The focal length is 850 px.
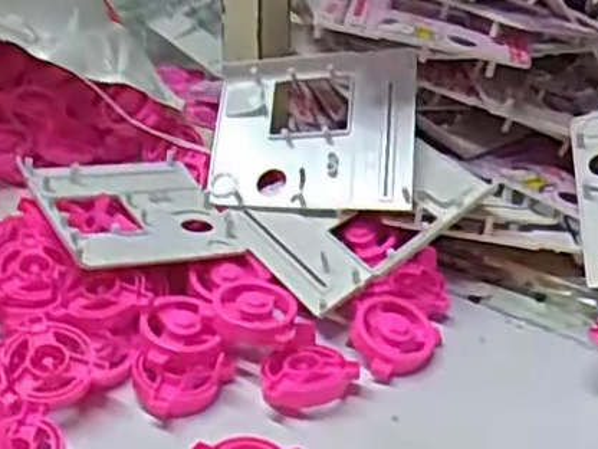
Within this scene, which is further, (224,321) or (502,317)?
(502,317)

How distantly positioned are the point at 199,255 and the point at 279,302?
59 mm

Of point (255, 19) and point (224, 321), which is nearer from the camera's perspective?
point (224, 321)

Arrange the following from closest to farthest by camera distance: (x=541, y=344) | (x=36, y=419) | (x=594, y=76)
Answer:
(x=36, y=419) < (x=541, y=344) < (x=594, y=76)

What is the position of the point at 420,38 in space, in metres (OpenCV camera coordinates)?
(0.078, -0.120, 0.546)

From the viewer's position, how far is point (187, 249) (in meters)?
0.52

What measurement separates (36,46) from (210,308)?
0.25 metres

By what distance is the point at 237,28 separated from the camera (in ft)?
2.04

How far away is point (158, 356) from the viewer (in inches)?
17.93

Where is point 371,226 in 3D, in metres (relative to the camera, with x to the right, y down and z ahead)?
(0.047, 0.001, 0.547)

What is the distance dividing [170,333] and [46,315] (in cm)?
6.9

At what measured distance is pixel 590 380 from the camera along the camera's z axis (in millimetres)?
479

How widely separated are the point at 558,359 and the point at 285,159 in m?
0.22

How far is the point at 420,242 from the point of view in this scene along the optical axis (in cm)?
52.3

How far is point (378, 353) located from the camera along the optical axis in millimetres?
476

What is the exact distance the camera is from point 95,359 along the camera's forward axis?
0.46 m

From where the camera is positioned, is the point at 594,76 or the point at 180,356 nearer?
the point at 180,356

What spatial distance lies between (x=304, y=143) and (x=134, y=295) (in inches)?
6.62

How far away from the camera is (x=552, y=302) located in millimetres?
539

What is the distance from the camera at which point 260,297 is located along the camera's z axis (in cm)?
48.9

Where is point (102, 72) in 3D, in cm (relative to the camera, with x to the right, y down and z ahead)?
(-14.5, -11.2, 62.8)

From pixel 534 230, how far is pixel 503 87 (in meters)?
0.12

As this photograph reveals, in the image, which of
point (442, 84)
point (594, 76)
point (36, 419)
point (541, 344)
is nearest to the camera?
point (36, 419)
